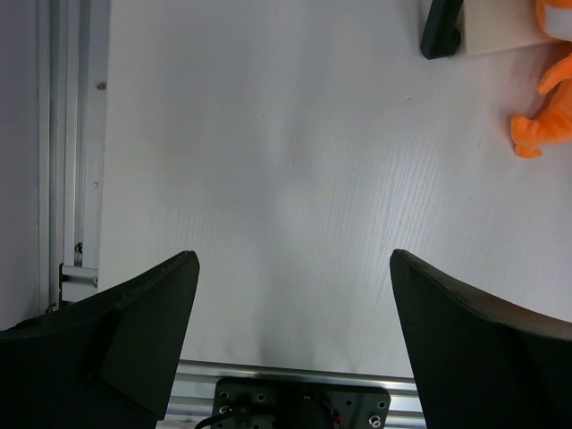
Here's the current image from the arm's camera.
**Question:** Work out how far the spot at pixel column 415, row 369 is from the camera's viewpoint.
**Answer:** roughly 11.9 cm

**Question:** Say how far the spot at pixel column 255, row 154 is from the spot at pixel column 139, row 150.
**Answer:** roughly 10.3 cm

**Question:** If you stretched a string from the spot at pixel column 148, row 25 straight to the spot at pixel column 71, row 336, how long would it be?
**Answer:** roughly 29.7 cm

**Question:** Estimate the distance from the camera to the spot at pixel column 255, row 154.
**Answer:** roughly 32.4 cm

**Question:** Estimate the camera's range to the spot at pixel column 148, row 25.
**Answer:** roughly 28.8 cm

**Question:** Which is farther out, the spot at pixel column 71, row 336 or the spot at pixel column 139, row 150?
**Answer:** the spot at pixel column 139, row 150

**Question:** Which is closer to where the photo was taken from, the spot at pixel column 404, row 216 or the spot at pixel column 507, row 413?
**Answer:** the spot at pixel column 507, row 413

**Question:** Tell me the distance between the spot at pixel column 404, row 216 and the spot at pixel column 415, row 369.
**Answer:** roughly 25.2 cm

